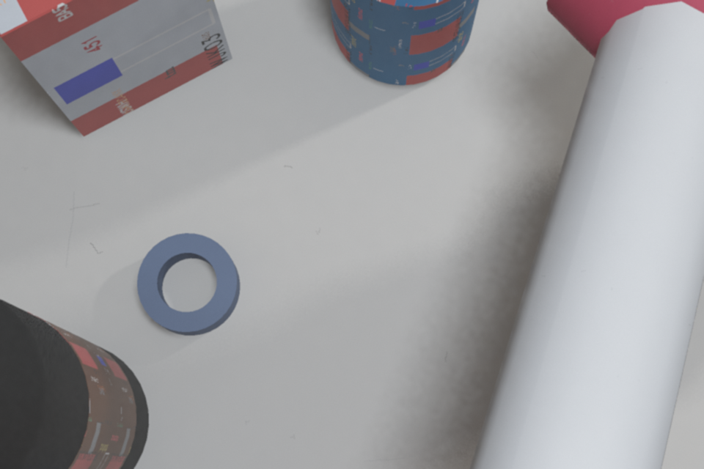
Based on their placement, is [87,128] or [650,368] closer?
[650,368]

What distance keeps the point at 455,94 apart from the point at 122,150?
0.621 ft

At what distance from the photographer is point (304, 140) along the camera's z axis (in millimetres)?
732

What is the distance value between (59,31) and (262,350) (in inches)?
8.40

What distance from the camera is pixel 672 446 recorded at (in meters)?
0.700

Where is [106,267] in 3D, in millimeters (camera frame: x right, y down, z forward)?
(-135, 18, 720)

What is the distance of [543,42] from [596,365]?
368 millimetres

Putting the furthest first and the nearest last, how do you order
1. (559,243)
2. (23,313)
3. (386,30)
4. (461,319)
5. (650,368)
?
(461,319) → (386,30) → (23,313) → (559,243) → (650,368)

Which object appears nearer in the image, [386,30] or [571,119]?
[386,30]

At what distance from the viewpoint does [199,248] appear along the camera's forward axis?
702 mm

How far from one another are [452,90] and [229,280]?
16.6 cm

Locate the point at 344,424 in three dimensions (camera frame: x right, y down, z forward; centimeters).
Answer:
(-0.4, 10.2, 70.3)

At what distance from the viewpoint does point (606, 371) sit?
0.406 metres

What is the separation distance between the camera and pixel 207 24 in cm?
67.4

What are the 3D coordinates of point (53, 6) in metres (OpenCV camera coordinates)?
(-0.129, -0.099, 0.567)

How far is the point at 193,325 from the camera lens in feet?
2.279

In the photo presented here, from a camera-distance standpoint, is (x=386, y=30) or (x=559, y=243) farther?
(x=386, y=30)

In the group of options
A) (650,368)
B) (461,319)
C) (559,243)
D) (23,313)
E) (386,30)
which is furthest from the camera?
(461,319)

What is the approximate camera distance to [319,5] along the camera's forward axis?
74.6 centimetres

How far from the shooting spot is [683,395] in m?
0.704

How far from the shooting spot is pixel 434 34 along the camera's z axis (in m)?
0.653

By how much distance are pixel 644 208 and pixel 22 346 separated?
0.739 feet

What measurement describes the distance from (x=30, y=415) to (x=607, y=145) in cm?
22.6
